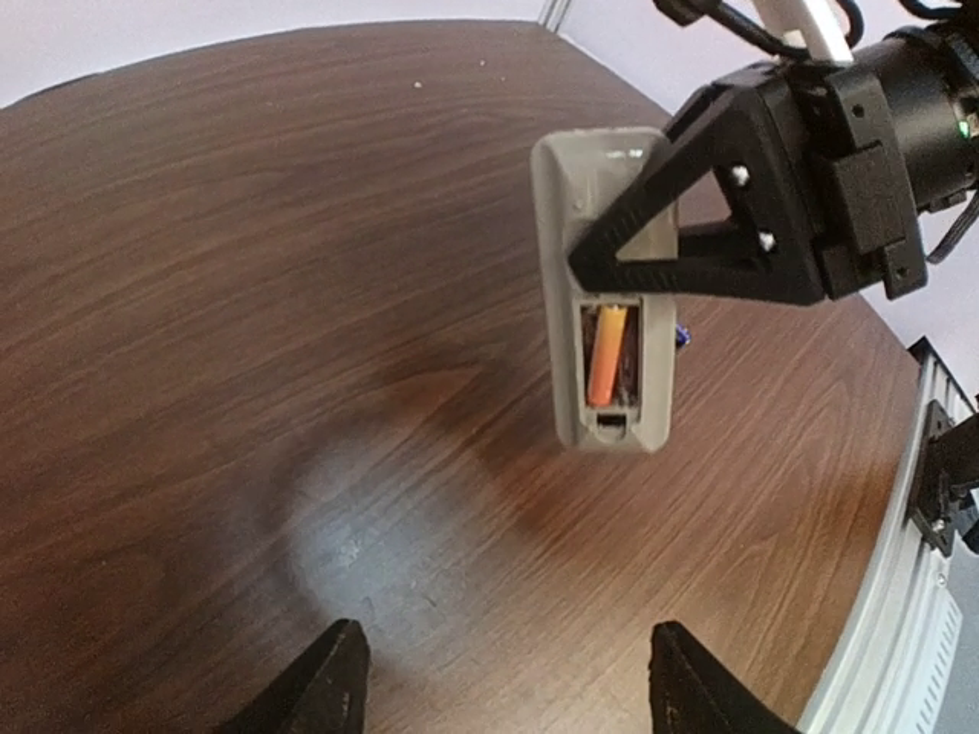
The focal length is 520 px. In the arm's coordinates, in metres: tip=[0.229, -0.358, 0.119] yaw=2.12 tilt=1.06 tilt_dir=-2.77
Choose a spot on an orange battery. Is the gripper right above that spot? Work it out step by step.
Orange battery: at (606, 352)
Spot straight below the gripper: (418, 670)
Offset right in the image ≈ 0.047 m
Offset up in the image ≈ 0.107 m
Image right, in the arm's axes = (cos(yaw), sin(yaw)) = (cos(2.12), sin(2.12)) = (-0.522, 0.853)
Image up, in the arm's axes = (-sin(yaw), cos(yaw)) = (-0.853, -0.522)
Move = offset right * image right + offset up * image up = 0.047 * (-0.522, 0.853) + 0.107 * (-0.853, -0.522) = (-0.116, -0.016) m
Target = tip + move = (0.229, -0.358) + (-0.116, -0.016) = (0.113, -0.374) m
Distance to move = sqrt((-0.116)^2 + (-0.016)^2) = 0.117 m
Lined up (within 0.02 m)? 0.117 >= 0.02, so no
